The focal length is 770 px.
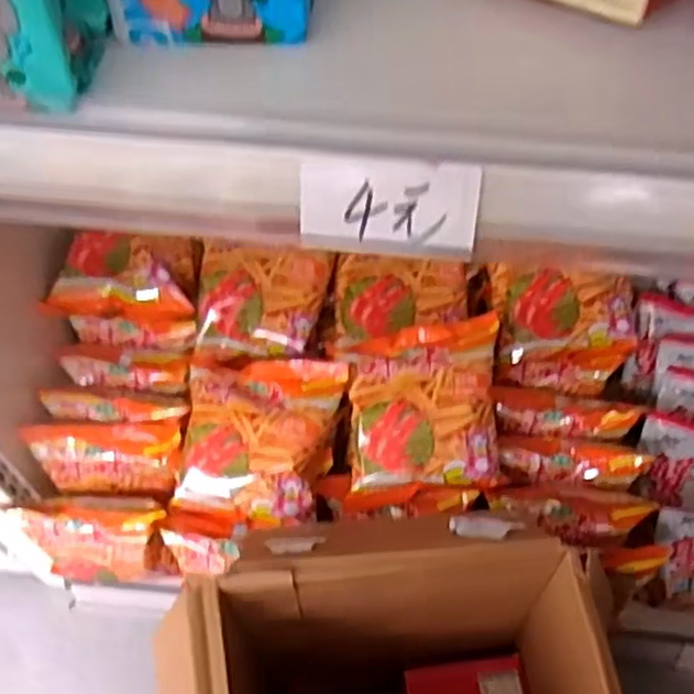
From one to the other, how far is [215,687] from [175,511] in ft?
0.738

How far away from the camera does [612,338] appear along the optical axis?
0.712m

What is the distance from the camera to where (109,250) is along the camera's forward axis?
738 mm

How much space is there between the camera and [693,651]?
2.255ft

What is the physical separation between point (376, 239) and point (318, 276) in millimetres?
362

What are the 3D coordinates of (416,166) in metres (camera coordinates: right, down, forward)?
(0.029, -0.070, 0.343)

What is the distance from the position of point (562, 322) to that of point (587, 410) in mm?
82

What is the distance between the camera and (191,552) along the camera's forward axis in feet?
2.107

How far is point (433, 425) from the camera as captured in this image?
0.634 m

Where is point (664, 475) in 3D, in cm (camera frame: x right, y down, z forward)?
(29.3, 12.1, 69.6)

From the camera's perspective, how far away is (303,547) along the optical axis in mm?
531

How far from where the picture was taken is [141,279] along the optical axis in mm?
722

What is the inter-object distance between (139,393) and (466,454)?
31.4cm

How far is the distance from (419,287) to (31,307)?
0.345 meters

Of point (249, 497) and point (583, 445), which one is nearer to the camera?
point (249, 497)

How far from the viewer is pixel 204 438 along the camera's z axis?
2.110 feet

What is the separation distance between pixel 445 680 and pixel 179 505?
27.6cm

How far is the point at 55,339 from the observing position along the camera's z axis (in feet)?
2.424

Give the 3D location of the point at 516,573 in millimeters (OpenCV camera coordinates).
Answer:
(118, 158, 514)
